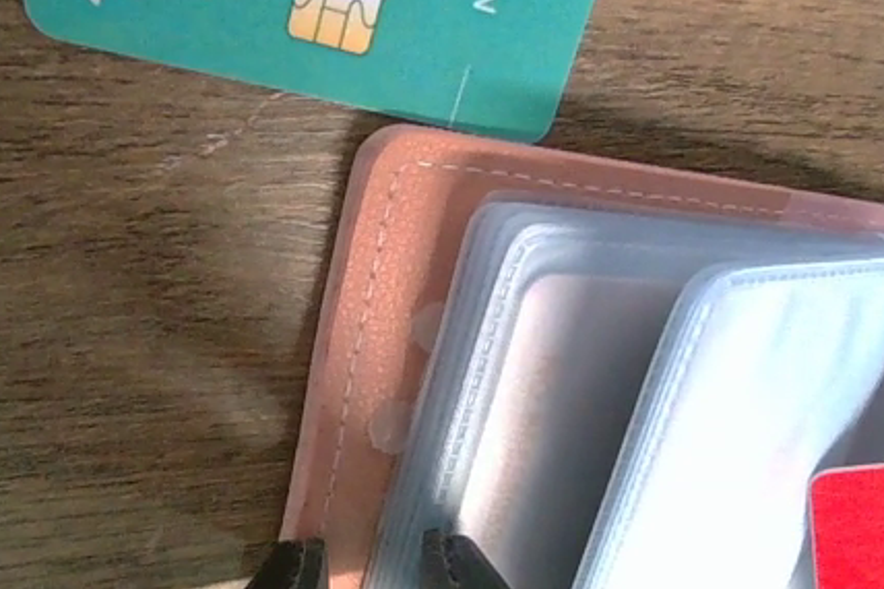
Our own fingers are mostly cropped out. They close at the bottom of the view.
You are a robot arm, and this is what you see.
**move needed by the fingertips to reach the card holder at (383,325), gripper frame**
Right: 0.1 centimeters, up: 3.1 centimeters, forward: 0.7 centimeters

